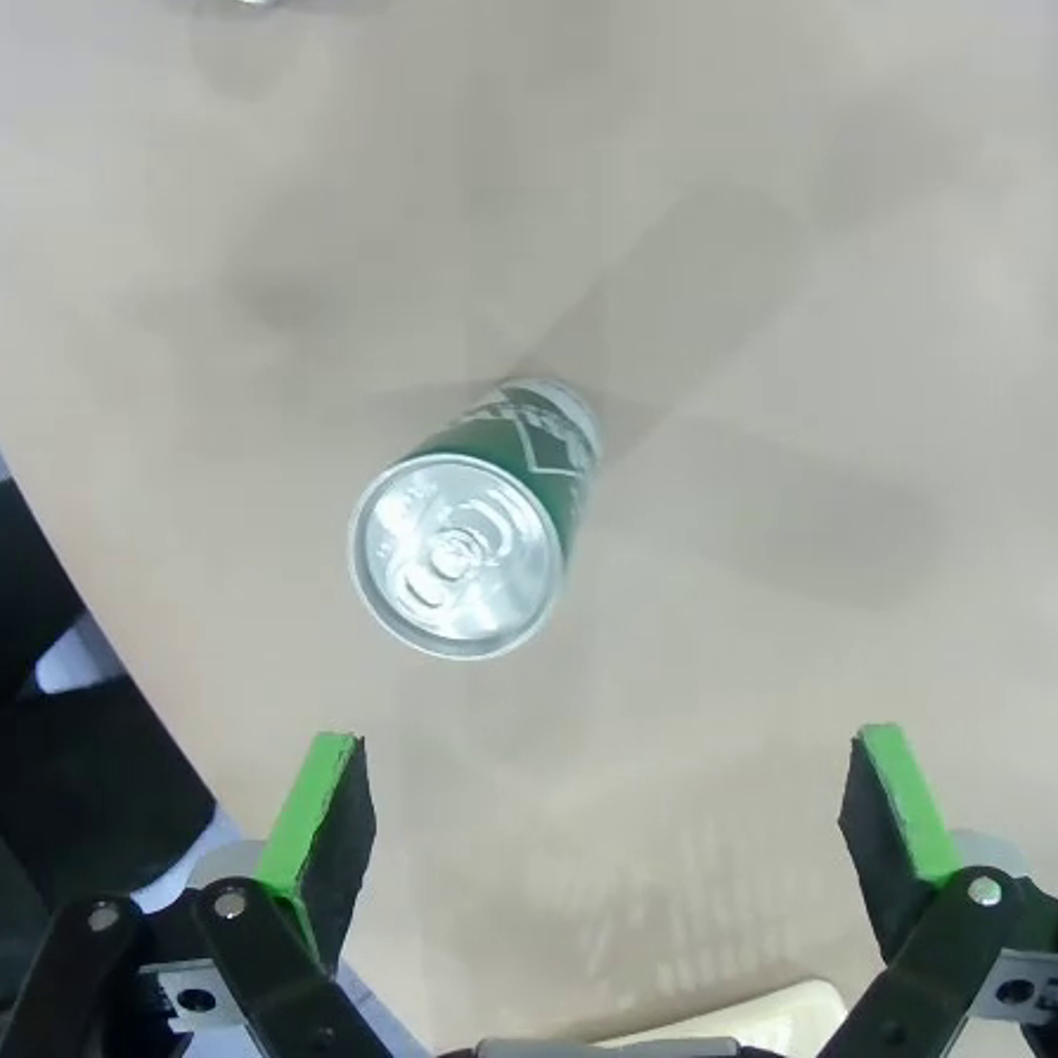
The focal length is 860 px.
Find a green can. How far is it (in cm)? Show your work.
Location: (465, 531)
Endpoints: (429, 441), (551, 604)
Size in the image = sqrt((551 - 429)^2 + (604 - 441)^2) = 204 px
Physical size: about 4.8 cm
Depth = focal length * physical size / size in the image = 860 * 4.8 / 204 = 20.2 cm
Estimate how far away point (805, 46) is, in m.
0.27
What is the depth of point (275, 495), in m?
0.35
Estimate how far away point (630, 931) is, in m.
0.39
